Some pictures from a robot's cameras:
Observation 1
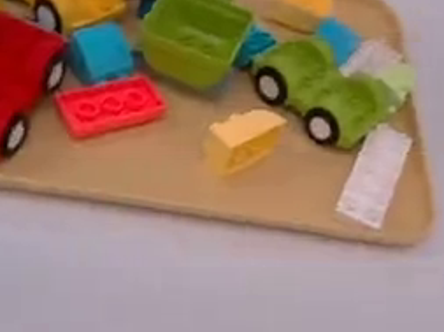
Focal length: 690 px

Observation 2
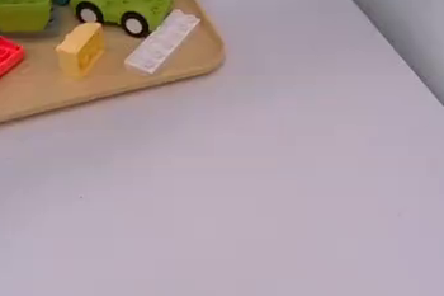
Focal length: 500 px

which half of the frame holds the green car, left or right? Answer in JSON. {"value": "left"}
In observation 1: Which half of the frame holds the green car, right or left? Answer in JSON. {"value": "right"}
